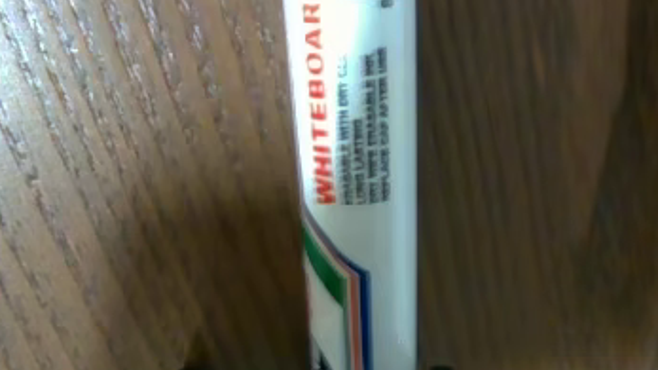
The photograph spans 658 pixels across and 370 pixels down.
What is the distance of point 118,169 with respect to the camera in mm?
82

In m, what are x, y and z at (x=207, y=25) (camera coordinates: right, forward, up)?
(-0.016, 0.078, 0.020)

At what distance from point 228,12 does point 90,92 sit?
20 mm

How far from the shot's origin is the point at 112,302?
0.289 feet

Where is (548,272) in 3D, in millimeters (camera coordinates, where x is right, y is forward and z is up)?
(37, 104, -15)

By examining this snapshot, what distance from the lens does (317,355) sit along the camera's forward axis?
0.09 m

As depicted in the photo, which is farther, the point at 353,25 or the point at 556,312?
the point at 556,312

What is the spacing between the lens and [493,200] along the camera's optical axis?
0.317 ft

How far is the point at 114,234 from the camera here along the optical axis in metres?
0.09

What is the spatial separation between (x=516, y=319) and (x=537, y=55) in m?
0.04

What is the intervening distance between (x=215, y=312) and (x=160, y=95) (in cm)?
3.4

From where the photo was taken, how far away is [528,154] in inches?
3.75

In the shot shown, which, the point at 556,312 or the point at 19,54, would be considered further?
the point at 556,312

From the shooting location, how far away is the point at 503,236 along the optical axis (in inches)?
3.91

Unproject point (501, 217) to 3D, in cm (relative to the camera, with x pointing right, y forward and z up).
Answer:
(2.7, 9.8, -0.5)

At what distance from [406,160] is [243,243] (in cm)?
2.7

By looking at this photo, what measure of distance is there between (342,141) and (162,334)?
4.2 cm

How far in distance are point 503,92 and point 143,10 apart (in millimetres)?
51

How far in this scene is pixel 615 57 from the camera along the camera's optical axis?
0.09 metres

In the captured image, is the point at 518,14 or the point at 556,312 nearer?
the point at 518,14

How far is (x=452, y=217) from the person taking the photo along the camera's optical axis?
96mm
